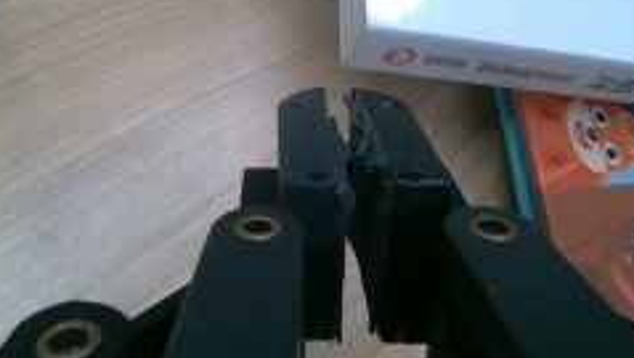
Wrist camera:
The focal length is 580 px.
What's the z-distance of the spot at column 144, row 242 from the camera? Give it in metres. 0.127 m
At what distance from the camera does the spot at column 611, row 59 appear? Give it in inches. 4.7 in
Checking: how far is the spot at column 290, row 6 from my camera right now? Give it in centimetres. 15.8 cm
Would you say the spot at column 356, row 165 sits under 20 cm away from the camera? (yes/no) Yes
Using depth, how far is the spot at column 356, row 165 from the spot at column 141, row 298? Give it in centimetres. 6.1 cm
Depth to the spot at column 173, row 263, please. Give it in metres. 0.127 m
